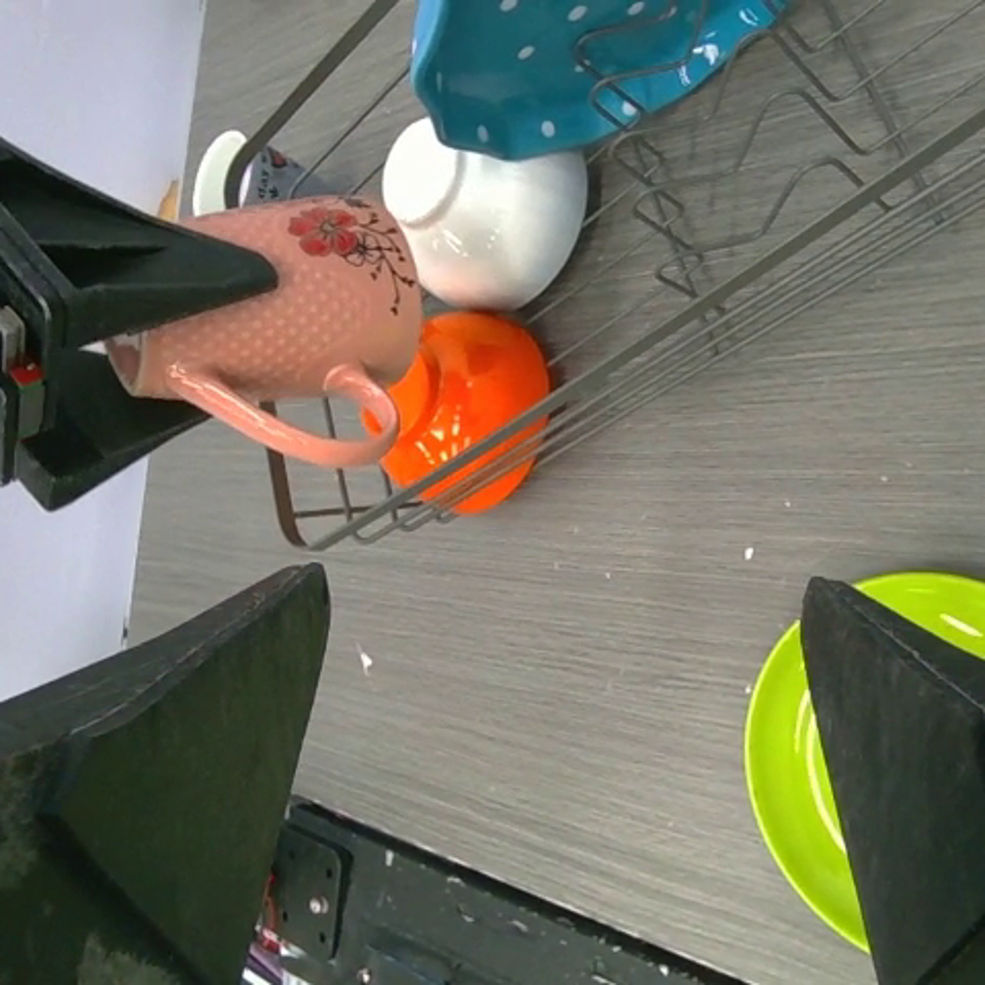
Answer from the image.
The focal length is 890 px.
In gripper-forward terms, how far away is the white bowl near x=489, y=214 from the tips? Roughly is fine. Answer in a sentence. Along the tool axis, the white bowl near x=489, y=214 sits beyond the tool tip by 304mm.
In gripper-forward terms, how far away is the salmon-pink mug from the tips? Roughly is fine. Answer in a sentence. Along the tool axis, the salmon-pink mug sits beyond the tool tip by 168mm.
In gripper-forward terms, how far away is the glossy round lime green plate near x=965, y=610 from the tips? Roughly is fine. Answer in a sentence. Along the tool axis, the glossy round lime green plate near x=965, y=610 sits beyond the tool tip by 98mm.
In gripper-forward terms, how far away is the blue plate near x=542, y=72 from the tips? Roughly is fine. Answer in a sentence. Along the tool axis, the blue plate near x=542, y=72 sits beyond the tool tip by 314mm.
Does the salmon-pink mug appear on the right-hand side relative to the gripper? no
